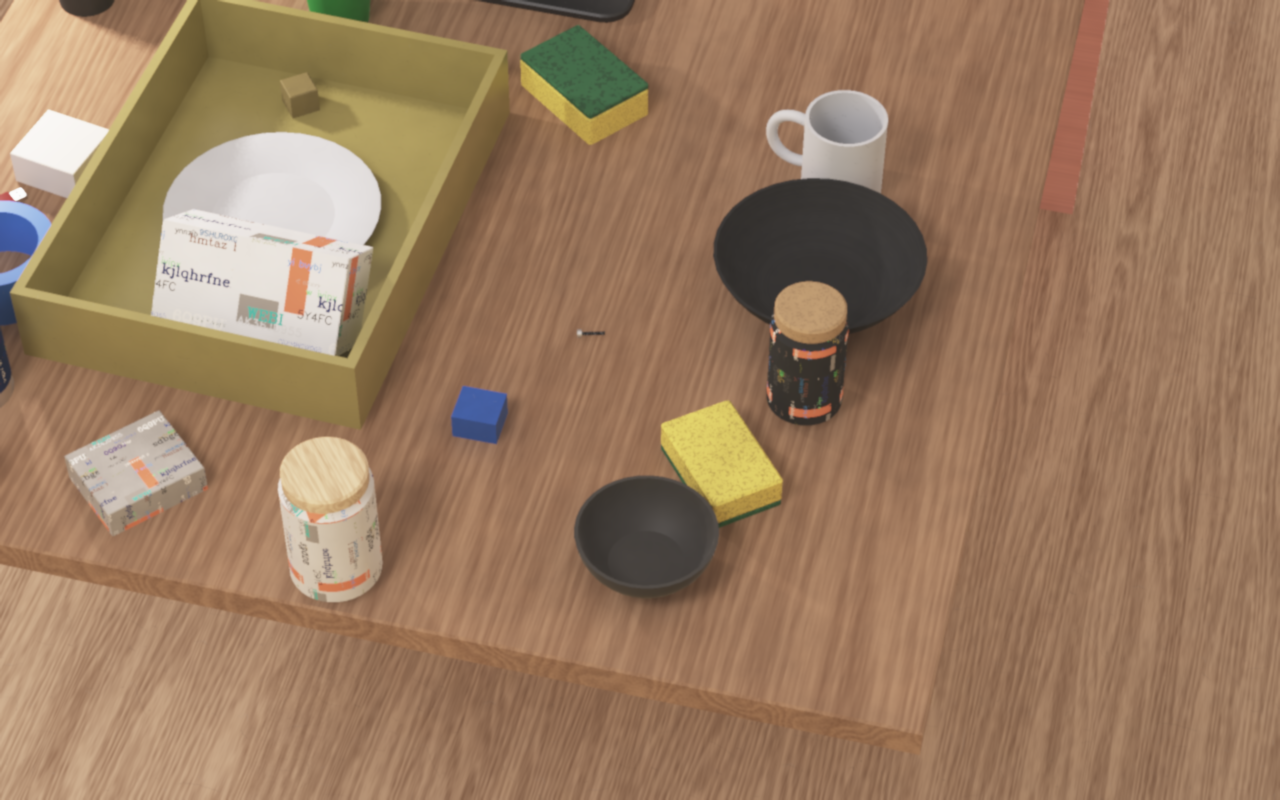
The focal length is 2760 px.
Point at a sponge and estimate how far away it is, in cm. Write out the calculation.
Location: (722, 462)
Opposite edges: (688, 414), (754, 514)
Apparent size = sqrt((754 - 688)^2 + (514 - 414)^2) = 120 px
Real size ≈ 10.1 cm
Distance from the camera = focal length * real size / apparent size = 2760 * 10.1 / 120 = 232.3 cm
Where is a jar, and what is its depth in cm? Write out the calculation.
Location: (807, 353)
Opposite edges: (801, 424), (813, 282)
Apparent size = sqrt((813 - 801)^2 + (424 - 282)^2) = 143 px
Real size ≈ 12.2 cm
Distance from the camera = focal length * real size / apparent size = 2760 * 12.2 / 143 = 235.5 cm
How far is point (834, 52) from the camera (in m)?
2.584
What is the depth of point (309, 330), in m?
2.269
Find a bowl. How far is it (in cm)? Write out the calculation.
Location: (646, 535)
Opposite edges: (574, 536), (718, 536)
Apparent size = 718 - 574 = 144 px
Real size ≈ 11.3 cm
Distance from the camera = focal length * real size / apparent size = 2760 * 11.3 / 144 = 216.6 cm
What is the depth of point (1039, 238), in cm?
357.0
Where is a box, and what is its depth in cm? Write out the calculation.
Location: (136, 473)
Opposite edges: (85, 498), (187, 447)
Apparent size = sqrt((187 - 85)^2 + (498 - 447)^2) = 114 px
Real size ≈ 9.1 cm
Distance from the camera = focal length * real size / apparent size = 2760 * 9.1 / 114 = 220.3 cm
